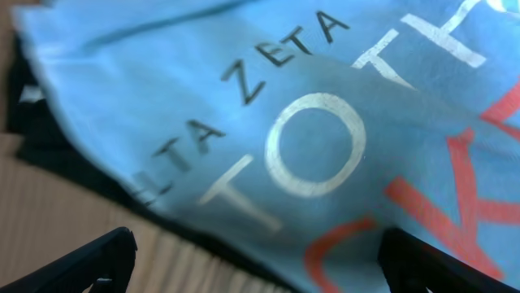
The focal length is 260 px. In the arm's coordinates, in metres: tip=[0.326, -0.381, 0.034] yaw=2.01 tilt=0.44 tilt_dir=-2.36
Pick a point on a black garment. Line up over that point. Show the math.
Black garment: at (45, 150)
Spot straight below the gripper: (261, 231)
Gap right in the picture: about -0.139 m
Gap up in the picture: about 0.030 m
Picture right, in the arm's axes = (cos(yaw), sin(yaw)) = (cos(2.01), sin(2.01)) = (-0.425, 0.905)
Picture up, in the arm's axes = (-sin(yaw), cos(yaw)) = (-0.905, -0.425)
Move = gap right * picture right + gap up * picture up = -0.139 * (-0.425, 0.905) + 0.030 * (-0.905, -0.425) = (0.032, -0.139) m
Goal = tip + move = (0.326, -0.381) + (0.032, -0.139) = (0.358, -0.520) m
Length of the move = sqrt(0.032^2 + (-0.139)^2) = 0.143 m
Lined up before the move (within 0.02 m)? 0.143 >= 0.02, so no
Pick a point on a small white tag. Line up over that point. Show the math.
Small white tag: at (31, 96)
Spot straight below the gripper: (261, 231)
Gap right in the picture: about -0.144 m
Gap up in the picture: about 0.062 m
Picture right, in the arm's axes = (cos(yaw), sin(yaw)) = (cos(2.01), sin(2.01)) = (-0.425, 0.905)
Picture up, in the arm's axes = (-sin(yaw), cos(yaw)) = (-0.905, -0.425)
Move = gap right * picture right + gap up * picture up = -0.144 * (-0.425, 0.905) + 0.062 * (-0.905, -0.425) = (0.005, -0.157) m
Goal = tip + move = (0.326, -0.381) + (0.005, -0.157) = (0.331, -0.538) m
Length of the move = sqrt(0.005^2 + (-0.157)^2) = 0.157 m
Lined up before the move (within 0.02 m)? 0.157 >= 0.02, so no
